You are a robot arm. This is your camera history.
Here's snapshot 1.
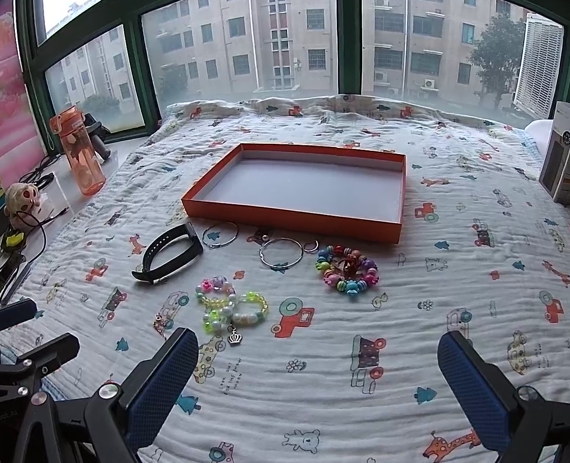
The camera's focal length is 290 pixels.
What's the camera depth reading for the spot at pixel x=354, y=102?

About 62.8 cm from the camera.

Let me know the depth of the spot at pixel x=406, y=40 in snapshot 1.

Estimated at 53.4 cm.

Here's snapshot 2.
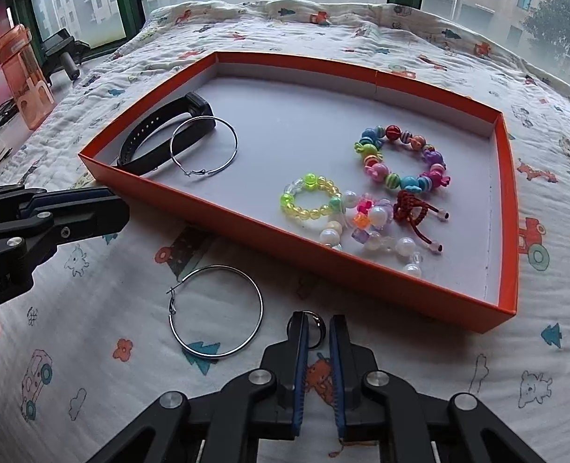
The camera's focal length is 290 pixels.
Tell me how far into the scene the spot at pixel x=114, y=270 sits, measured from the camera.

15.3 cm or so.

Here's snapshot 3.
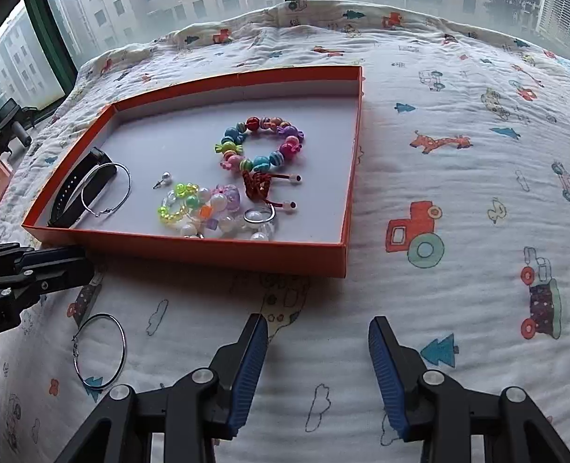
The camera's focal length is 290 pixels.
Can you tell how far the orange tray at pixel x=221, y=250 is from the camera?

The orange tray at pixel x=221, y=250 sits about 13.4 cm away.

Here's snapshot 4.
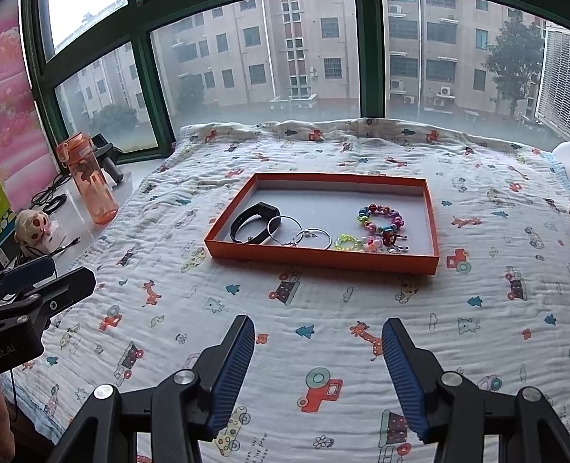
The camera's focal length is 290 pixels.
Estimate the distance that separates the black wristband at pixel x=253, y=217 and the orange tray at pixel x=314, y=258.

Just about 15.6 cm.

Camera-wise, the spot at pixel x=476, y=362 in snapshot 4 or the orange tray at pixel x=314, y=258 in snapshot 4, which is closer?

The spot at pixel x=476, y=362 in snapshot 4 is in front.

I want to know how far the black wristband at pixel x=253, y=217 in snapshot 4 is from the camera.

Approximately 45.7 cm.

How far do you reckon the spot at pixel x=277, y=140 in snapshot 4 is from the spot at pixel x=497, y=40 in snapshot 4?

~59.7 cm

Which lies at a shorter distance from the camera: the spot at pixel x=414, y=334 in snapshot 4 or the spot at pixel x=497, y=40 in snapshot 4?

The spot at pixel x=414, y=334 in snapshot 4 is closest.

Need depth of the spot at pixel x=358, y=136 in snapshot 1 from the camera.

It's 56.0 cm away.

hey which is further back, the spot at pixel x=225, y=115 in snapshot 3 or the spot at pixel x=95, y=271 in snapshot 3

I think the spot at pixel x=225, y=115 in snapshot 3.

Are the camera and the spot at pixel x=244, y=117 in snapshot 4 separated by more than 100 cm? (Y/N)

N

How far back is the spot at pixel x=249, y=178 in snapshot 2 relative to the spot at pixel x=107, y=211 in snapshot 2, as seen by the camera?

Approximately 6.0 cm.

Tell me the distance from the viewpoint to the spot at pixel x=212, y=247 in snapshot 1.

Approximately 35.3 cm.

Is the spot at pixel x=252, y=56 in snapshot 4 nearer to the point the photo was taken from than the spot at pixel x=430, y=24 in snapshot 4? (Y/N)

N

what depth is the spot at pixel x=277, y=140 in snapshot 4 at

It's 67.4 cm away.

